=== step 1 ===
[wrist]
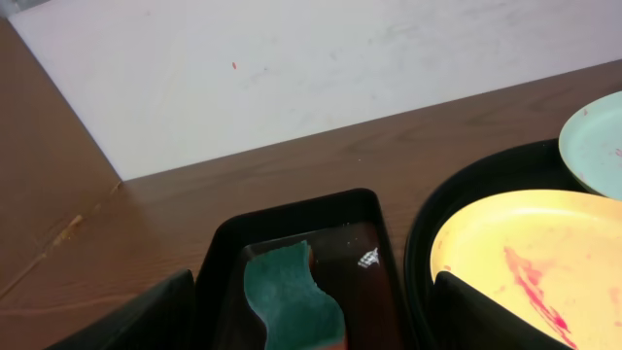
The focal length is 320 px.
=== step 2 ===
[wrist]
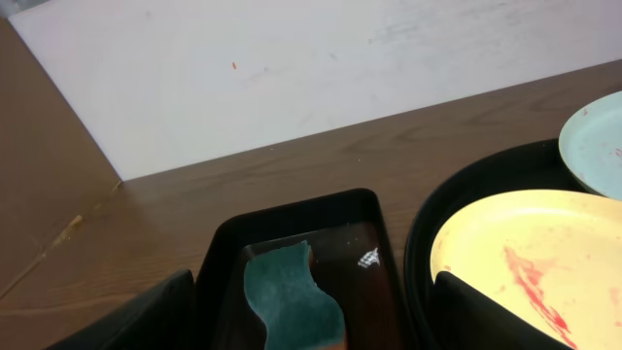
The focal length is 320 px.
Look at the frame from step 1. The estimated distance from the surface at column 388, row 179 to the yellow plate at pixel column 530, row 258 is 18.8 centimetres.
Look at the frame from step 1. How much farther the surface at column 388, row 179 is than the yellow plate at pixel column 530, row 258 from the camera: 15.6 centimetres.
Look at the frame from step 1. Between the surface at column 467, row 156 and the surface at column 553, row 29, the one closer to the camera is the surface at column 467, row 156.
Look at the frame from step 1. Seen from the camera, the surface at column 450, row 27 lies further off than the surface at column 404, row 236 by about 17.8 centimetres.
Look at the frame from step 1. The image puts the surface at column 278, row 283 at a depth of 28.6 centimetres.
